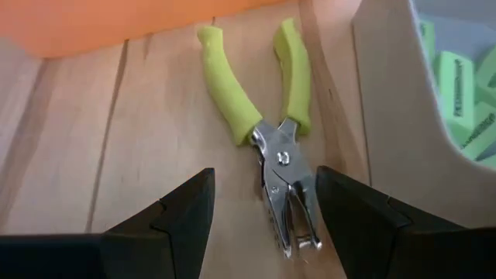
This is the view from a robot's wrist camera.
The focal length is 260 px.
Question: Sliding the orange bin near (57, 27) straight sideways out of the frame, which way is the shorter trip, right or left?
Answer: left

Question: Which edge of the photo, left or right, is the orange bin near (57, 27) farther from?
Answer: right

